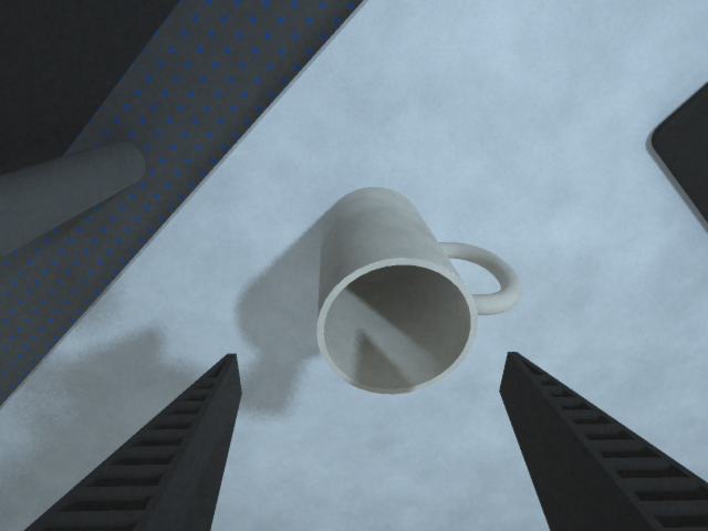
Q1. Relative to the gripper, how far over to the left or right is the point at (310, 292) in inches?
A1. left 1.3 inches

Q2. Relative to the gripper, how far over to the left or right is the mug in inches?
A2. right 1.0 inches

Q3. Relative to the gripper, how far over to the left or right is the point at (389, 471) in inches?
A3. right 1.2 inches

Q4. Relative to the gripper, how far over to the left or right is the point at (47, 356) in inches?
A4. left 9.0 inches

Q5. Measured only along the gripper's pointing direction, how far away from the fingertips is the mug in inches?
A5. roughly 4.3 inches

